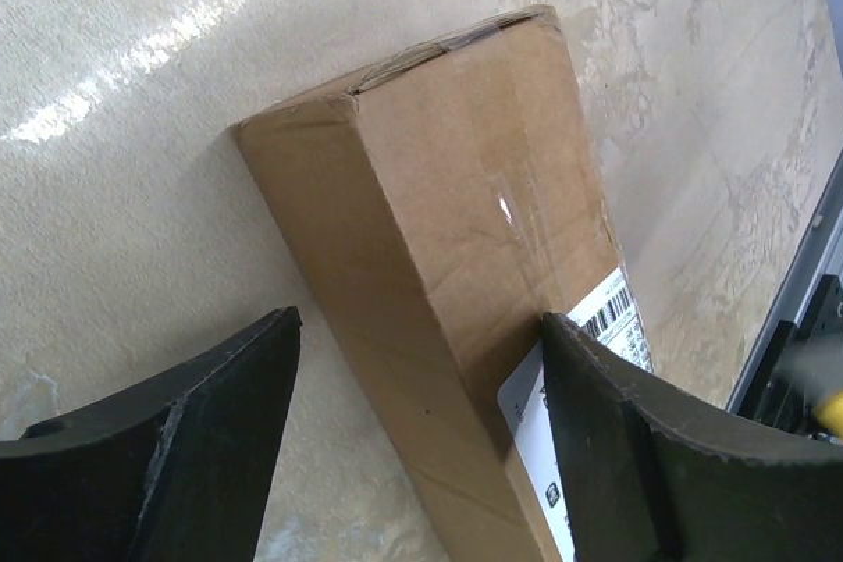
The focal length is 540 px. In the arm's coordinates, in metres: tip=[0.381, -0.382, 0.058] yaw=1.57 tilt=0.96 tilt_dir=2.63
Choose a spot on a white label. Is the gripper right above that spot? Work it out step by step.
White label: at (607, 312)
Spot straight below the gripper: (417, 322)
Offset right in the picture ~ 0.057 m
Offset up in the picture ~ -0.001 m
Picture right, in the arm's axes = (cos(yaw), sin(yaw)) = (cos(1.57), sin(1.57)) = (0.001, 1.000)
Picture up, in the arm's axes = (-sin(yaw), cos(yaw)) = (-1.000, 0.001)
Move = offset right * picture right + offset up * picture up = 0.057 * (0.001, 1.000) + (-0.001) * (-1.000, 0.001) = (0.001, 0.057) m
Target = tip + move = (0.381, -0.382) + (0.001, 0.057) = (0.382, -0.325) m
Distance to move = sqrt(0.001**2 + 0.057**2) = 0.057 m
Lined up (within 0.02 m)? 0.057 >= 0.02, so no
